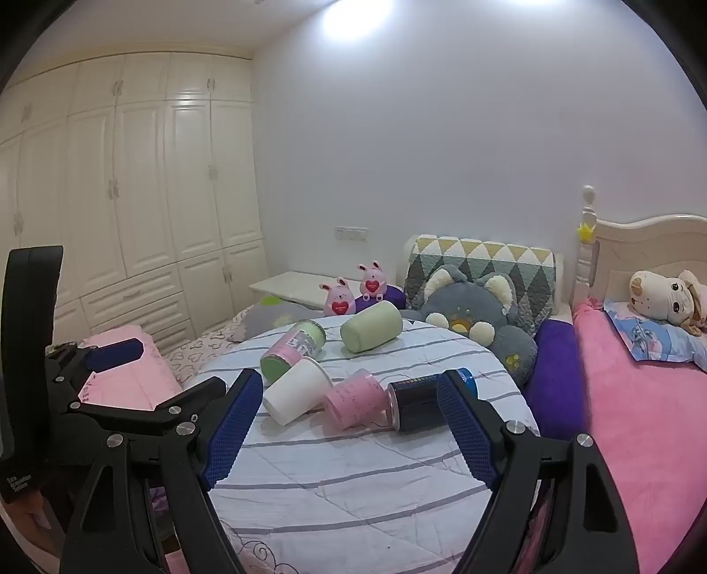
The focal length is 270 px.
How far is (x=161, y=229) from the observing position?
150.4 cm

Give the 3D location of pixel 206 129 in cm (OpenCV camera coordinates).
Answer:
(-107.9, -132.1, 155.5)

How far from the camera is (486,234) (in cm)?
110.7

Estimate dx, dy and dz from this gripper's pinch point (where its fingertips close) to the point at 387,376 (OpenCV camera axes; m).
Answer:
(0.062, 0.083, 0.296)

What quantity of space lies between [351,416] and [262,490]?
0.464 ft

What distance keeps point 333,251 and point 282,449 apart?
1527 millimetres

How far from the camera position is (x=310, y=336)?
46.7cm

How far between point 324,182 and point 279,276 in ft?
2.537

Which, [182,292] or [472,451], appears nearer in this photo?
[472,451]

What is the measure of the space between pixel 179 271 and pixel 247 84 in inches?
66.98

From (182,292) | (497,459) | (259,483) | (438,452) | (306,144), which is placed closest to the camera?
(497,459)

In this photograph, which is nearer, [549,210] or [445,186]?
[549,210]

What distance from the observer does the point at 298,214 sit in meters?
1.818

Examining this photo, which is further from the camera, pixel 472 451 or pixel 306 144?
pixel 306 144

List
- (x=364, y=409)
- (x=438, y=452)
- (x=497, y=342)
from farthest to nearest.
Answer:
(x=497, y=342) → (x=364, y=409) → (x=438, y=452)

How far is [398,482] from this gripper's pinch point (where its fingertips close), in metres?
0.197

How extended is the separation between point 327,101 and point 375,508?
1.863m

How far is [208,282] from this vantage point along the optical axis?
187.0 cm

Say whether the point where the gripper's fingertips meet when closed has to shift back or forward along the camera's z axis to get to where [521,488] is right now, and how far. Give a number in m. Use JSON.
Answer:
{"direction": "back", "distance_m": 0.081}

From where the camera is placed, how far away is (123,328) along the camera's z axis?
1077mm

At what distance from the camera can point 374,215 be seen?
1453 millimetres

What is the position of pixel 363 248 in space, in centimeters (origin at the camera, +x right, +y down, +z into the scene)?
(9.1, -31.5, 157.9)

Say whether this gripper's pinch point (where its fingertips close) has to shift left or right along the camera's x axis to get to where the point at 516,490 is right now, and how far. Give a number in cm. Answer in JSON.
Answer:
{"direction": "right", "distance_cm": 4.3}

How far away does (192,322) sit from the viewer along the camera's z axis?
5.918 feet

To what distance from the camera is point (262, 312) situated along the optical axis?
4.727ft

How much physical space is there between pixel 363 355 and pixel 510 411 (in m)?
0.274

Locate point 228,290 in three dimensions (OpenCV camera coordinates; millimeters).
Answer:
(-952, -97, 2023)
